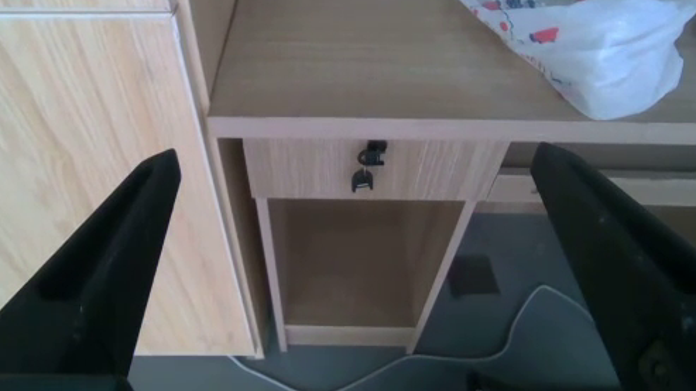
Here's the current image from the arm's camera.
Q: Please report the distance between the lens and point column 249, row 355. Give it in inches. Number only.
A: 39
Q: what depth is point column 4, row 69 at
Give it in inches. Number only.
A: 16
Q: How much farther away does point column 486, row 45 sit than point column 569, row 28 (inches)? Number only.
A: 4
